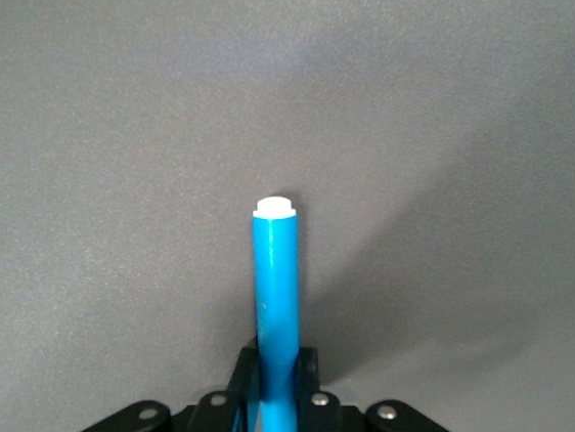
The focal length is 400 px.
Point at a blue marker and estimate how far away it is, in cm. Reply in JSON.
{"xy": [274, 217], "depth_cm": 13.1}
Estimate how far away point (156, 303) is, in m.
0.150
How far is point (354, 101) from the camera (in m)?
0.139
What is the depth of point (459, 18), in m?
0.135
